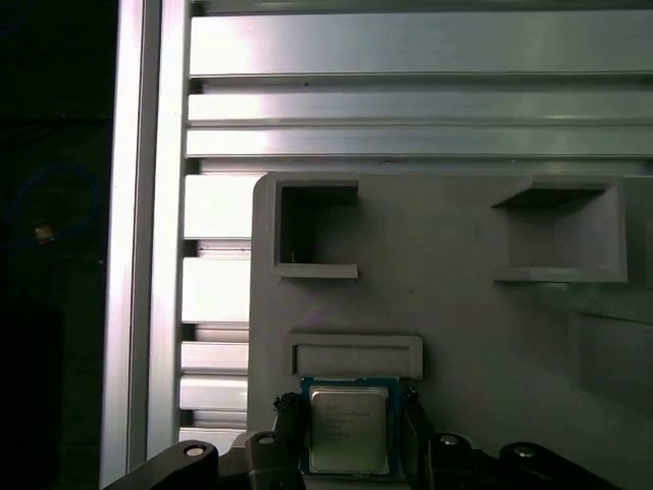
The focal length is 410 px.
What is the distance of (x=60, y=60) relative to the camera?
1.13 m

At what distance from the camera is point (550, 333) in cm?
17.8

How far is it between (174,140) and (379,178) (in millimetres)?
102

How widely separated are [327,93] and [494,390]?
159mm

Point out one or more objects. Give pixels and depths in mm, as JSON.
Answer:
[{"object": "low raised ledge", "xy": [353, 355], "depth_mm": 173}, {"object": "cpu", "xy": [349, 429], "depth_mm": 144}, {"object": "grey fixture plate", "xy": [459, 306], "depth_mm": 180}]

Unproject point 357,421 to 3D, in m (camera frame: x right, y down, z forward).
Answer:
(0.012, 0.061, 0.144)

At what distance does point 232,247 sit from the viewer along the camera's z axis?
0.646 ft

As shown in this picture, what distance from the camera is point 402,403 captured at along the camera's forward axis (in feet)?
0.47

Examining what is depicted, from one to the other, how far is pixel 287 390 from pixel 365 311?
0.163 ft

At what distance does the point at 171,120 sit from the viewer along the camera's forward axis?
19.9 centimetres

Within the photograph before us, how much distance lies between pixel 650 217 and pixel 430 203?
3.88 inches

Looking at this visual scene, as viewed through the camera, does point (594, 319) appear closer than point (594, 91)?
Yes

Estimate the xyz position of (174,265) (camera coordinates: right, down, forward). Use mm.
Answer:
(-72, 7, 194)

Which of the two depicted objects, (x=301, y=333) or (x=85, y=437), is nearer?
(x=301, y=333)

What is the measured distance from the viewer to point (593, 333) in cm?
16.4

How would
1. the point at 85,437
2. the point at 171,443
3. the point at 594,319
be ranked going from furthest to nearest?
1. the point at 85,437
2. the point at 171,443
3. the point at 594,319

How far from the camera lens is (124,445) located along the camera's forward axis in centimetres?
19.1

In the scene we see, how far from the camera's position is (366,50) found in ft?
0.65
